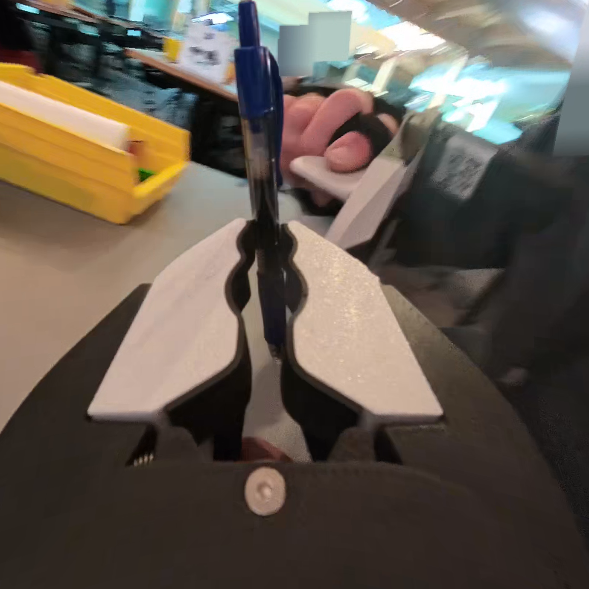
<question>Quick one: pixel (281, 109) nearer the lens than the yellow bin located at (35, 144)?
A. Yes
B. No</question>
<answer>A</answer>
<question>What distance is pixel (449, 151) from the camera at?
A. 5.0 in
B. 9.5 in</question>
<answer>B</answer>
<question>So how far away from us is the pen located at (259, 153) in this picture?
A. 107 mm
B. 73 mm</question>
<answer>A</answer>
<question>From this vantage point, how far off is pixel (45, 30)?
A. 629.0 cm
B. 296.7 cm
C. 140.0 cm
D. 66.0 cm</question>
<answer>B</answer>
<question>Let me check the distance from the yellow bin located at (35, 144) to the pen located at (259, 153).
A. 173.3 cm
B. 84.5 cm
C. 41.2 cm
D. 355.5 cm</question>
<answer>C</answer>
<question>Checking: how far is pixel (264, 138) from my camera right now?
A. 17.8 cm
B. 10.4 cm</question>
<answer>B</answer>
